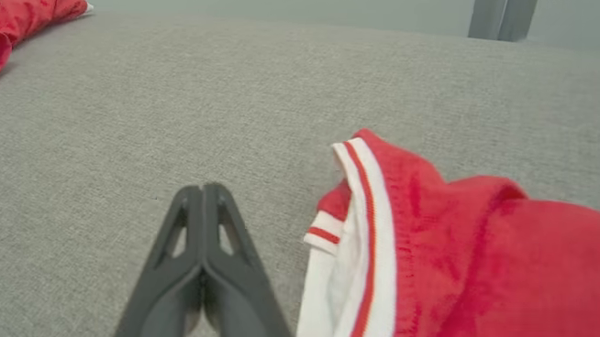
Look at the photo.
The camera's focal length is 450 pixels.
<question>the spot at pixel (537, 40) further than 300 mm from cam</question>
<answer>yes</answer>
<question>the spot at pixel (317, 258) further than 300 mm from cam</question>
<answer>no</answer>
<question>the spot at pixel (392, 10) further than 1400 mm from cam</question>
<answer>no</answer>
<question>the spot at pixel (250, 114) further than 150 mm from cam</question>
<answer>yes</answer>
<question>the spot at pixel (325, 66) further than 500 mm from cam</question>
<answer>no</answer>
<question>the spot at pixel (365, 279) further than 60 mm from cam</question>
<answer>yes</answer>
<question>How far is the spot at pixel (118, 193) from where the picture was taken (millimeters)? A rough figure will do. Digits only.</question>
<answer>236</answer>
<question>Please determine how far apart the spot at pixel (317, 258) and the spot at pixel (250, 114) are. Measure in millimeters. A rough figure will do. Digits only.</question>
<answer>139</answer>
